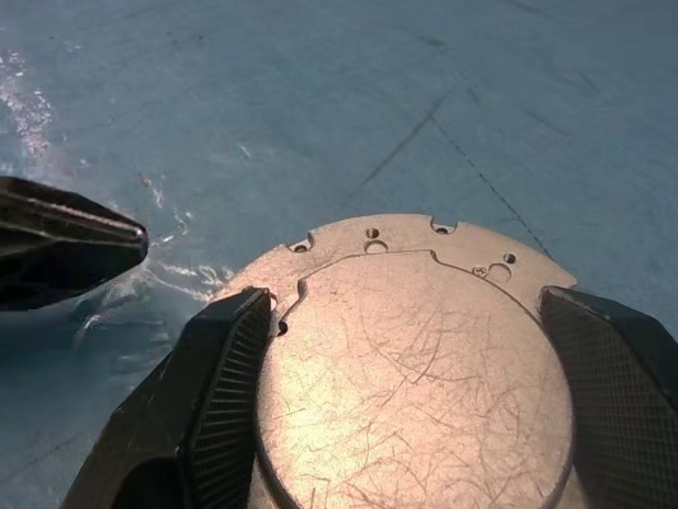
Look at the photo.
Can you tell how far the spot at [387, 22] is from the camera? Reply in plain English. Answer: From the lens, the spot at [387, 22] is about 9.4 inches away.
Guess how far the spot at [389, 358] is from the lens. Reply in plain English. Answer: From the viewpoint of this photo, the spot at [389, 358] is 3.7 inches away.
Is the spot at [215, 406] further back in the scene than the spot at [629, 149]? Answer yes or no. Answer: no
